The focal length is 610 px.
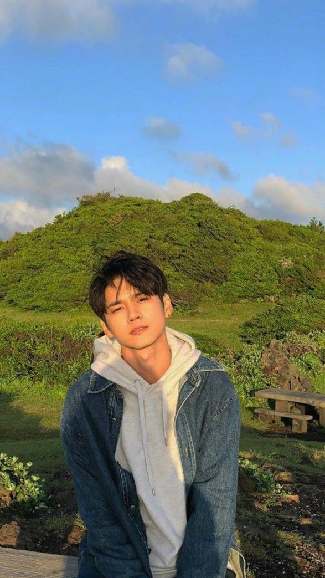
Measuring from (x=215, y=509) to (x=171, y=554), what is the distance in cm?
21

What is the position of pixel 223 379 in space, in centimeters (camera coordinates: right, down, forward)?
(22, 33, 222)

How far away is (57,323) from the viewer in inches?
580

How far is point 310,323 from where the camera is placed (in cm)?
1598

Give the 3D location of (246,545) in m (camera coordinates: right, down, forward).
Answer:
(0.52, 1.58, 3.75)

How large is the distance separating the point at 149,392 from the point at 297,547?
86.3 inches

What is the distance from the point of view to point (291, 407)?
11.0m

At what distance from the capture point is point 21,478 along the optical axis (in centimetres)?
488

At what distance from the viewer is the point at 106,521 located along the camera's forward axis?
6.98 feet

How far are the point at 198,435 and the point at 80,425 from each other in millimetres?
427

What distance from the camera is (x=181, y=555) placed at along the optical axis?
205cm

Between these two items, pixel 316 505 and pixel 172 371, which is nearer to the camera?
pixel 172 371

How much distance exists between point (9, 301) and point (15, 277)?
1.11 meters

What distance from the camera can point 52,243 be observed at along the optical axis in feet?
93.8

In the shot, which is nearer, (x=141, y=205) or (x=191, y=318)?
(x=191, y=318)

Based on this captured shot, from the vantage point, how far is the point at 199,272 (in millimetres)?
26513

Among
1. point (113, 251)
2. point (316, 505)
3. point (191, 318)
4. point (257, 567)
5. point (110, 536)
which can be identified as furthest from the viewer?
point (113, 251)

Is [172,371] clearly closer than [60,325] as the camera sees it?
Yes

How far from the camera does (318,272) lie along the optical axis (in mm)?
24640

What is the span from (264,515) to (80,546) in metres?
2.56

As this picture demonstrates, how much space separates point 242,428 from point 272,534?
20.9ft

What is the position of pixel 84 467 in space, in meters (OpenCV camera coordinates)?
(-0.28, 0.65, 2.19)

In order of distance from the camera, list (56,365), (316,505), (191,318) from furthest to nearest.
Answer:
(191,318), (56,365), (316,505)
